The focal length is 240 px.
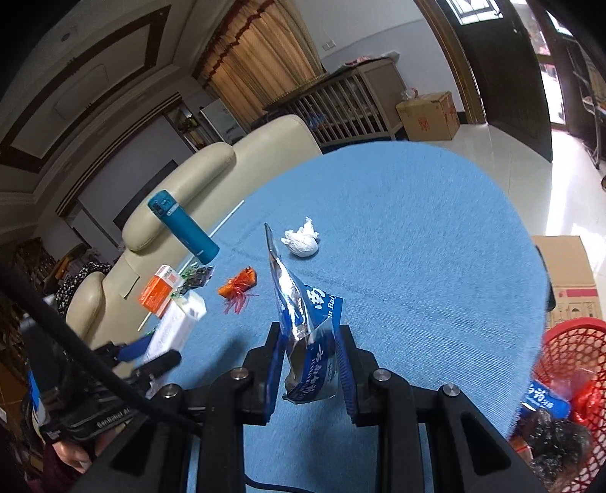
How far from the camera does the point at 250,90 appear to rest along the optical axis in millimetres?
3131

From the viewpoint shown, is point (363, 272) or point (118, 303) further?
point (118, 303)

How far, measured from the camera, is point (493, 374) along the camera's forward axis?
0.12 metres

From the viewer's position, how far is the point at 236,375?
0.07 metres

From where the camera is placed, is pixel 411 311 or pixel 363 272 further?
pixel 363 272

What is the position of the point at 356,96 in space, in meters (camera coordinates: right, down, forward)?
(0.439, -1.276, 1.651)

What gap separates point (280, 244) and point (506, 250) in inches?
14.08

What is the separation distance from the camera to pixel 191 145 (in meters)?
3.90

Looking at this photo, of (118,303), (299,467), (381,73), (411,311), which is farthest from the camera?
(381,73)

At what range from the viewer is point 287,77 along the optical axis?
2568 mm

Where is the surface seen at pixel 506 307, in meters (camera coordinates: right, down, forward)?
(0.181, 0.049, 0.144)

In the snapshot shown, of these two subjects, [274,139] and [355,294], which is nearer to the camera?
[355,294]

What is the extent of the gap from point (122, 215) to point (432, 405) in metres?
4.62

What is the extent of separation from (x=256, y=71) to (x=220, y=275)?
11.570 feet

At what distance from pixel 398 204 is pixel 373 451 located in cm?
31.6

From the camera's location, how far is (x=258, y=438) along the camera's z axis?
0.17m

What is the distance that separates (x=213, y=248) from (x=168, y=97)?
183.96 inches

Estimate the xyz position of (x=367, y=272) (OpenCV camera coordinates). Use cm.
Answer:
(7.6, 3.0, 26.8)

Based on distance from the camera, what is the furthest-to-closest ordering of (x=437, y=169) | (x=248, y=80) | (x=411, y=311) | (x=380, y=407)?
(x=248, y=80) > (x=437, y=169) > (x=411, y=311) > (x=380, y=407)

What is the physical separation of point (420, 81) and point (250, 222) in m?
2.24

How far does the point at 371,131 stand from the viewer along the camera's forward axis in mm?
1875

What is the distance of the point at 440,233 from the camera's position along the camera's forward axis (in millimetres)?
247

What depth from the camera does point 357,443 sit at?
5.27 inches
